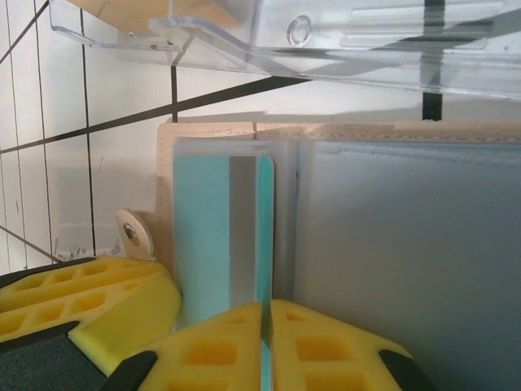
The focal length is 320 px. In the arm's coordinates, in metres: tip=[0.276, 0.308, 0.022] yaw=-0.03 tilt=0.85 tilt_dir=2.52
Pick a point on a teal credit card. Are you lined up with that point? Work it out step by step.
Teal credit card: at (223, 193)
Where the gripper would land if lowered straight down: (288, 308)
Gap right in the image ≈ -0.019 m
Gap up in the image ≈ 0.036 m
Image right, in the arm's axes = (cos(yaw), sin(yaw)) = (cos(-0.03), sin(-0.03)) = (1.000, -0.030)
Image up, in the arm's axes = (-sin(yaw), cos(yaw)) = (0.030, 1.000)
Move = gap right × image right + gap up × image up = -0.019 × (1.000, -0.030) + 0.036 × (0.030, 1.000) = (-0.018, 0.037) m
Target = tip + move = (0.276, 0.308) + (-0.018, 0.037) = (0.258, 0.345) m
Length of the move = √((-0.018)² + 0.037²) = 0.041 m
Lined up (within 0.02 m)? 0.041 ≥ 0.02, so no
